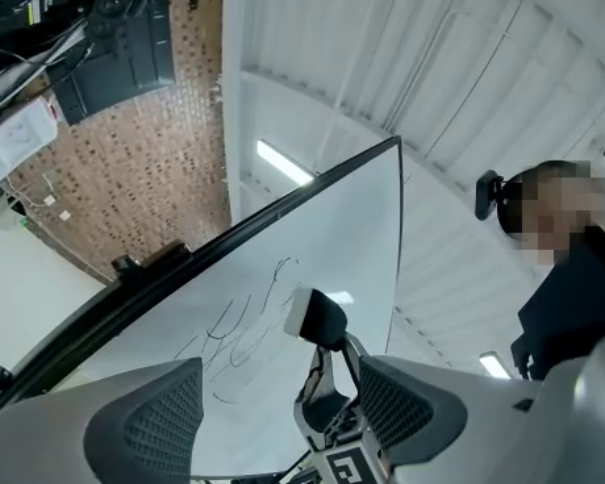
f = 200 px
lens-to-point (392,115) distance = 143.6 cm
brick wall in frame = yes
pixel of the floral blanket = floral blanket not found
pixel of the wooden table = no wooden table visible
